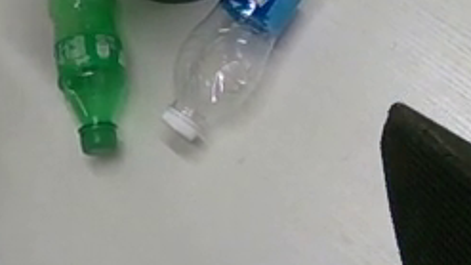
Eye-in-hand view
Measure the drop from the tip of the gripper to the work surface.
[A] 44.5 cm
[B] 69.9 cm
[A] 44.5 cm
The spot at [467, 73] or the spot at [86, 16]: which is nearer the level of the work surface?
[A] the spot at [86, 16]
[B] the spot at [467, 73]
[B] the spot at [467, 73]
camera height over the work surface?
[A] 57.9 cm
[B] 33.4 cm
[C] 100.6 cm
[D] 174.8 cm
[A] 57.9 cm
